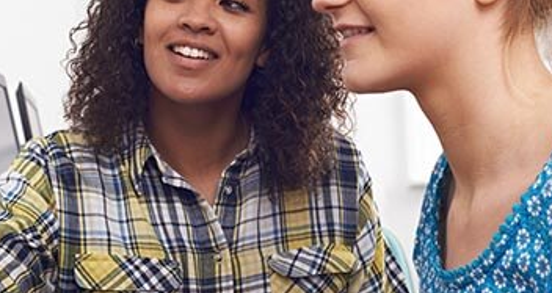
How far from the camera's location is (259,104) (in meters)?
1.58

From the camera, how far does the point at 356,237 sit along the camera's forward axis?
1.51m

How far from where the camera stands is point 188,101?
57.4 inches

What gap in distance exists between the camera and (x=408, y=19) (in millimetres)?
1075

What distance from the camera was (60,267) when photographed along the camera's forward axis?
141 cm

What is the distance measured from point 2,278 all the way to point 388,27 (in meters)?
0.49

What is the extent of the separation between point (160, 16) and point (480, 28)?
52cm

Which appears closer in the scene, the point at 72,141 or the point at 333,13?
the point at 333,13

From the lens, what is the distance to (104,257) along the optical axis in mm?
1414

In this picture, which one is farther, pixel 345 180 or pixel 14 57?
pixel 14 57

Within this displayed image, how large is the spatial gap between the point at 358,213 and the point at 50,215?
1.26 ft

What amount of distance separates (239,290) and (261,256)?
5 centimetres

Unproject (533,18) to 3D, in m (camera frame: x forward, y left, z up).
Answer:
(1.11, -0.23, 0.12)

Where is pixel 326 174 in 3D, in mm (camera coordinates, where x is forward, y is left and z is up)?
(1532, -64, -35)

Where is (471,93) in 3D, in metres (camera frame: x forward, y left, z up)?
(1.09, -0.17, 0.05)

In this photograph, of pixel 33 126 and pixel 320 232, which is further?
pixel 33 126

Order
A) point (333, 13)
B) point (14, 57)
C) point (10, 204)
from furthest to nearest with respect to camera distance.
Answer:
point (14, 57), point (10, 204), point (333, 13)

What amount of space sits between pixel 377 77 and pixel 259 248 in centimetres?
44

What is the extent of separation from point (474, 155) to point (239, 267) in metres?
0.46

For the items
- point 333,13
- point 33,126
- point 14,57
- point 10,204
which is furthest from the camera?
point 14,57

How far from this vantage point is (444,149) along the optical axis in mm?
1154

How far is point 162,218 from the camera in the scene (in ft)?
4.82

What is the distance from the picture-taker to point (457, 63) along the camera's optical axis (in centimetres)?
109
